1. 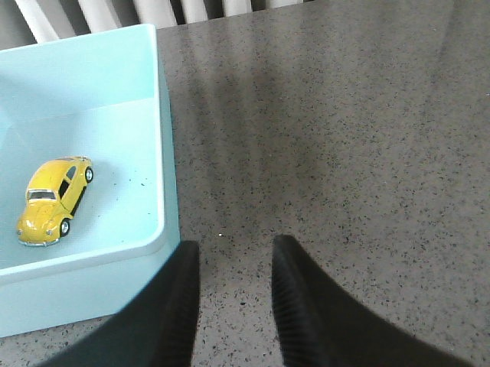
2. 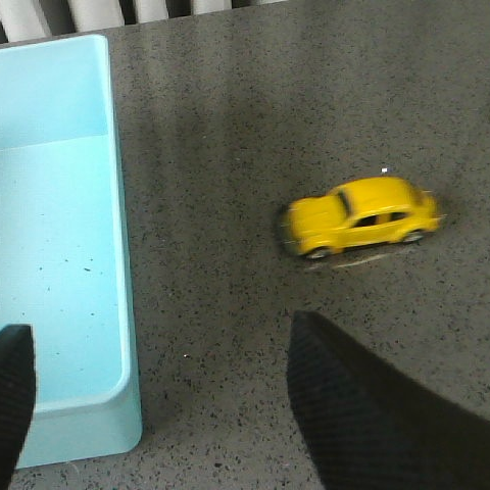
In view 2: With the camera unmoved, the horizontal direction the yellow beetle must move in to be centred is left.
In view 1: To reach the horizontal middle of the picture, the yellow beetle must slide right.
